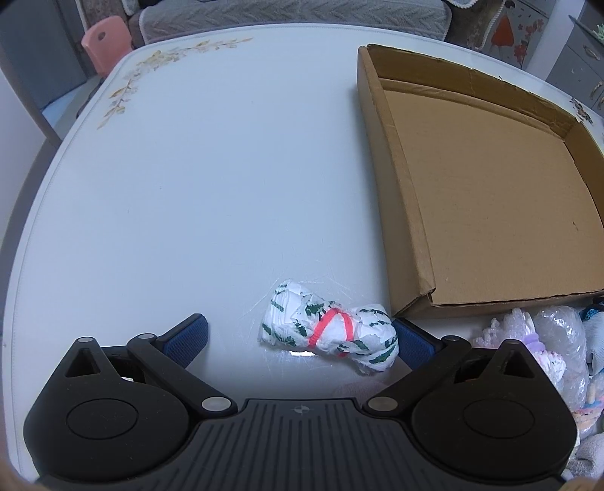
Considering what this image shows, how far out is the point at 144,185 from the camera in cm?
17.1

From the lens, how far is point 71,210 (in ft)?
0.542

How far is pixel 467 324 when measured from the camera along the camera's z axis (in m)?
0.134

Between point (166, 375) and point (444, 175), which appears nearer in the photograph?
point (166, 375)

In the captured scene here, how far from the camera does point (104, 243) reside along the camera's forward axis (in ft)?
0.508

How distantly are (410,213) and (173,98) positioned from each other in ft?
0.770

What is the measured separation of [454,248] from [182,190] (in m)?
0.178

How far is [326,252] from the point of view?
15.3 centimetres

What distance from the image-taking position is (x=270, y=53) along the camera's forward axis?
0.238 m

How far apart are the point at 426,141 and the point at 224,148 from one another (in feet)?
0.497

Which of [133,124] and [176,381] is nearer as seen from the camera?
[176,381]

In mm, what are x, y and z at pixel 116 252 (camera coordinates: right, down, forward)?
(-118, -6, 152)

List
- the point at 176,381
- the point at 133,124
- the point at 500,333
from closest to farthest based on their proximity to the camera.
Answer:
1. the point at 176,381
2. the point at 500,333
3. the point at 133,124

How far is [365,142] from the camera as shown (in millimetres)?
185

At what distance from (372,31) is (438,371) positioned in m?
0.400

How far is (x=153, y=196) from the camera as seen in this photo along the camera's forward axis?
0.168 m

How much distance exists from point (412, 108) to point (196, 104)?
7.35 inches

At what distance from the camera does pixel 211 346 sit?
0.134m

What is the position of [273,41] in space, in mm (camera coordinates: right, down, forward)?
(-30, -258, 252)

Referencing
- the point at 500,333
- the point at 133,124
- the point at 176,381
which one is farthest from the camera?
the point at 133,124

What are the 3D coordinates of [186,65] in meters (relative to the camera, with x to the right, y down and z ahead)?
(-0.125, -0.217, 0.234)

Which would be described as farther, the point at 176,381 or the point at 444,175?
the point at 444,175

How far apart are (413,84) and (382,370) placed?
24.1 centimetres
